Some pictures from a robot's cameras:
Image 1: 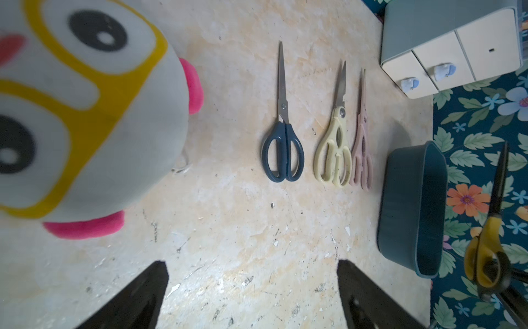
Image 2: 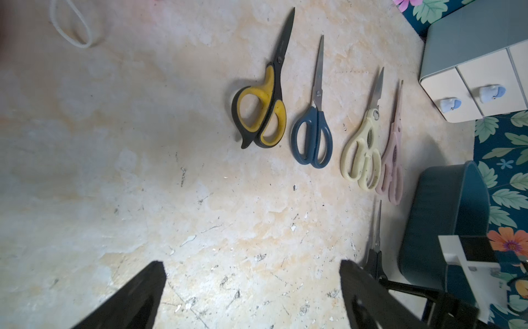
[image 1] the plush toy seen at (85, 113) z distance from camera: 8 centimetres
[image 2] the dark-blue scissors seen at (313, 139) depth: 23 centimetres
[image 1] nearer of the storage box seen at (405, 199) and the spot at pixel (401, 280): the storage box seen at (405, 199)
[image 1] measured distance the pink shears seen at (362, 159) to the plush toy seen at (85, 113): 37 centimetres
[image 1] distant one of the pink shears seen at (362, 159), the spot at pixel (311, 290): the pink shears seen at (362, 159)
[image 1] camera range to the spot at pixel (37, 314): 12 centimetres
